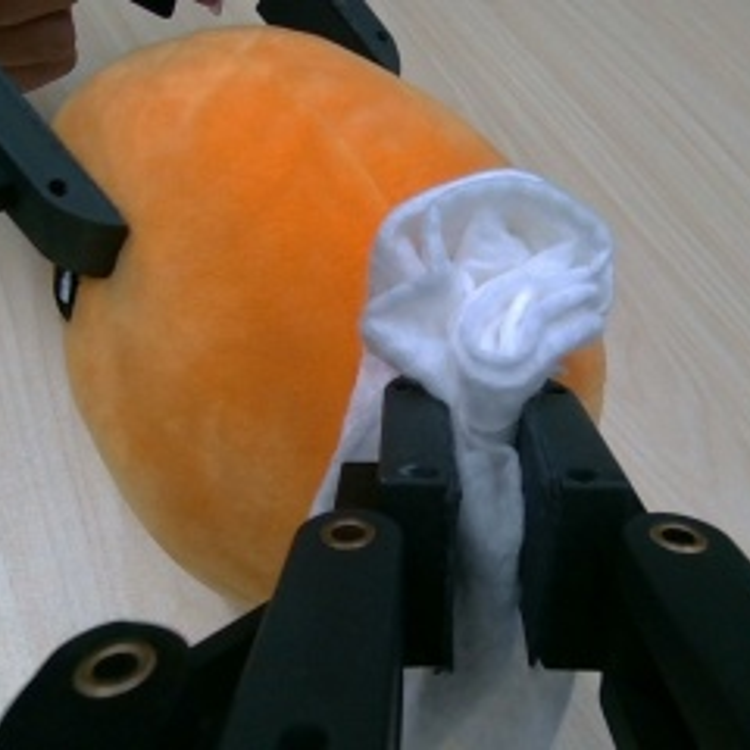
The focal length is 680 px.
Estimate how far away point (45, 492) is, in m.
0.19
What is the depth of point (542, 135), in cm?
30.5
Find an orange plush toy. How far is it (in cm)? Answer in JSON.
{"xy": [257, 145], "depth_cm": 12.5}
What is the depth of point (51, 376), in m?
0.21
